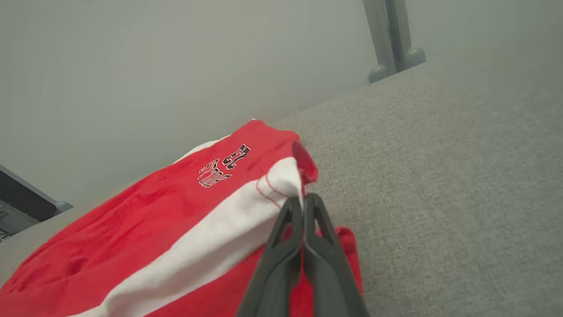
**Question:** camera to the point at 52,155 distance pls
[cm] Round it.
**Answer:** 73 cm

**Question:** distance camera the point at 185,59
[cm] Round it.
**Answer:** 56 cm

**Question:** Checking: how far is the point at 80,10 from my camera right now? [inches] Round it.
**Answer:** 20 in

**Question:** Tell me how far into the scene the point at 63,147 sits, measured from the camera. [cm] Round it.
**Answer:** 71 cm

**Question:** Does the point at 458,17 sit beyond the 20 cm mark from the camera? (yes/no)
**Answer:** Yes

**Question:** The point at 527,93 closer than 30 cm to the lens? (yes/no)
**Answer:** Yes

